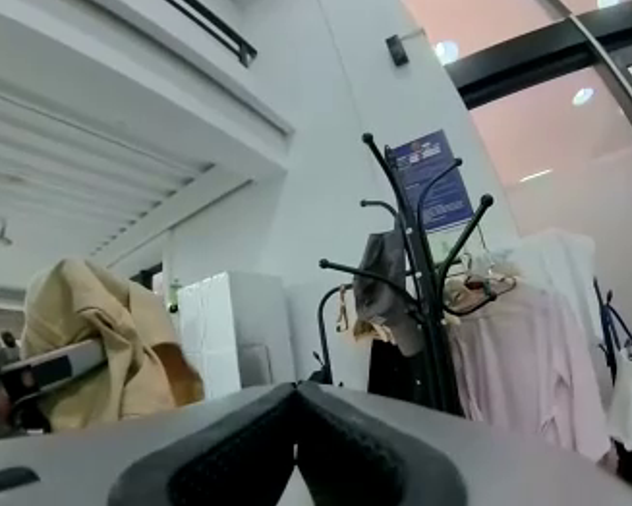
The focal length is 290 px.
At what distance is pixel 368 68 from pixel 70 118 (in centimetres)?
176.5

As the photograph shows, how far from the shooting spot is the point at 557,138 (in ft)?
4.010

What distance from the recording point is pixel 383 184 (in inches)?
54.22

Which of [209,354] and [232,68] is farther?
[232,68]

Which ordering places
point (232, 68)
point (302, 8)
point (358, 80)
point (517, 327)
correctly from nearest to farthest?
point (517, 327)
point (232, 68)
point (358, 80)
point (302, 8)

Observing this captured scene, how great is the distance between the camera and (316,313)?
4.748 ft

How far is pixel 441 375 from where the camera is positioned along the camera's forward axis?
0.507 meters

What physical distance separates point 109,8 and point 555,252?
6.301 feet

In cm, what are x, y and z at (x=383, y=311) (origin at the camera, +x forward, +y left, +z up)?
(60.5, -14.3, -12.5)

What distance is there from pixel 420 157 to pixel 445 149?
121 millimetres

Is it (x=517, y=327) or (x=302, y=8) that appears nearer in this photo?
(x=517, y=327)

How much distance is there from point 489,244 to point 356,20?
1.678 metres

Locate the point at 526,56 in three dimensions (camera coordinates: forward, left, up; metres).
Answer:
(1.271, -1.227, 1.104)

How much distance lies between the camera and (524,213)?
4.110 ft

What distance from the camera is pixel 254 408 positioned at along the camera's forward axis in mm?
90

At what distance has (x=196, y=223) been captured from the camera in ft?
7.052

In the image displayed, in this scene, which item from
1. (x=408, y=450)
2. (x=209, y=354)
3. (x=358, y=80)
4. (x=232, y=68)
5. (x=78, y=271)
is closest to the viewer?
(x=408, y=450)

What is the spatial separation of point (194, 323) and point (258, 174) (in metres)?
0.954

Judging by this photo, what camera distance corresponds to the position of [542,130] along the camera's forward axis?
4.171 ft

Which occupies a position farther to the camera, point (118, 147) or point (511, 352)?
point (118, 147)

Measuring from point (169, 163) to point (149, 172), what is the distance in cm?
19.8

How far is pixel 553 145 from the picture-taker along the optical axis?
1.231 m

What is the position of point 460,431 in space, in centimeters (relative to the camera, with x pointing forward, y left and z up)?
(6.9, -4.0, -4.9)
